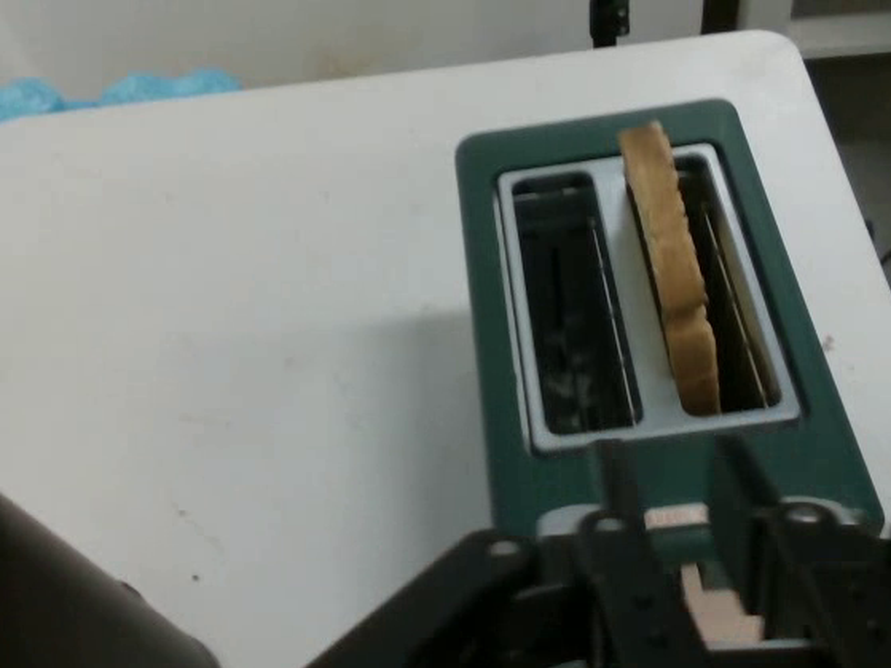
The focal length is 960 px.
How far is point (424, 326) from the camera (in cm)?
57.6
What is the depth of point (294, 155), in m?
0.673
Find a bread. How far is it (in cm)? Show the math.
Position in the image: (654, 179)
Endpoints: (651, 275), (699, 264)
Size in the image = √((699 - 651)² + (275 - 264)²) = 49 px
Real size ≈ 1.6 cm
Depth = focal length · real size / size in the image = 960 · 1.6 / 49 = 31.3 cm
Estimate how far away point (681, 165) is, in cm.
41.2
